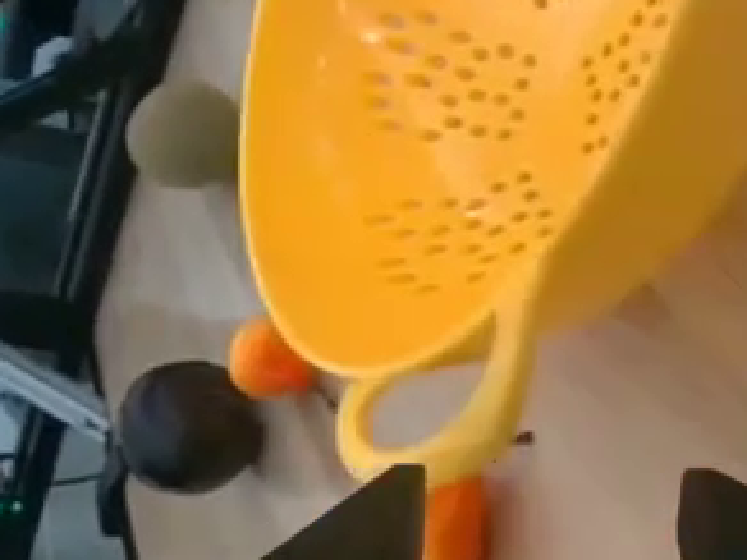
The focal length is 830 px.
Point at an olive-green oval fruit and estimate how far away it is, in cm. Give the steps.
Position in the image: (185, 118)
Edges: (182, 83), (182, 185)
Apparent size = 185 - 83 = 102 px
Physical size ≈ 4.8 cm
Distance from the camera = focal length × physical size / apparent size = 830 × 4.8 / 102 = 39.1 cm
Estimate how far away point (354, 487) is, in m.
0.29
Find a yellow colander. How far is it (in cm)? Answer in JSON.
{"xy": [523, 60], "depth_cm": 21.8}
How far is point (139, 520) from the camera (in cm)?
49.4
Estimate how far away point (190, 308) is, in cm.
45.8
